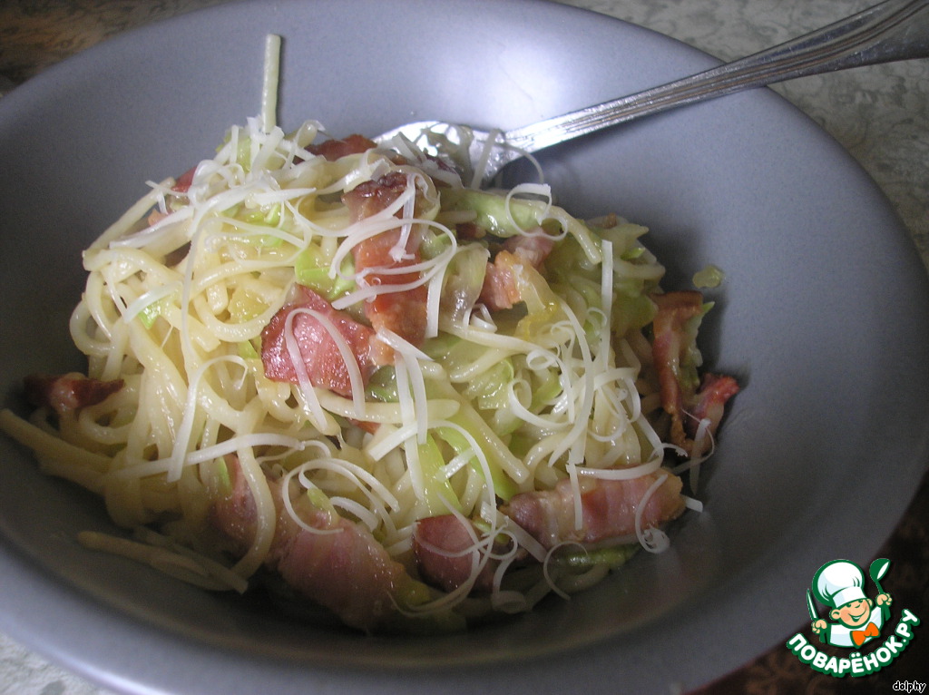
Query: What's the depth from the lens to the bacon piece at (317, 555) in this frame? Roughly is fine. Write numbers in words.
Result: Nine inches
